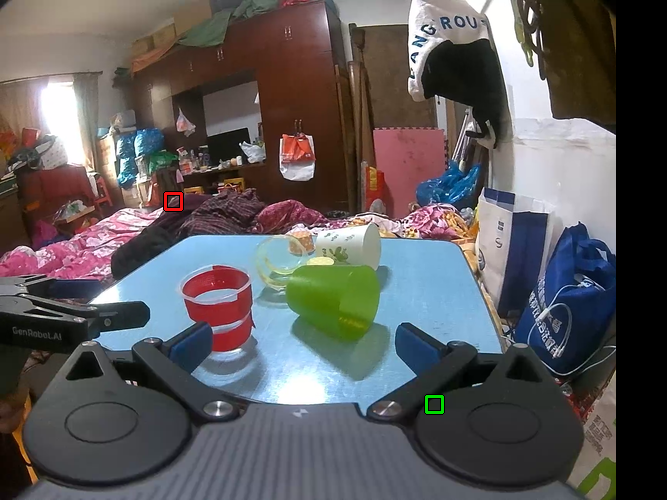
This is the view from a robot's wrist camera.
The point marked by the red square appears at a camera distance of 1457mm.
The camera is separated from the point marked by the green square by 55mm.
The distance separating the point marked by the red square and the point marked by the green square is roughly 1634mm.
